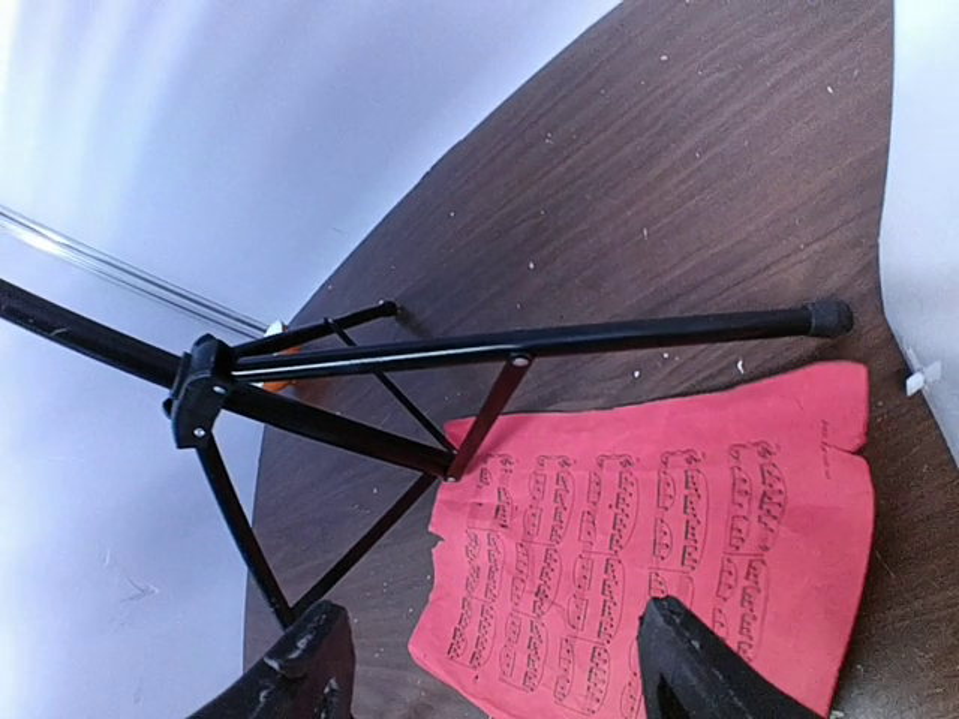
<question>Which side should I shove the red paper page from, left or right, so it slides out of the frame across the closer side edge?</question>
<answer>left</answer>
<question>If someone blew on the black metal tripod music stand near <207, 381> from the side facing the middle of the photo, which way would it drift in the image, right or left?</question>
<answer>left</answer>
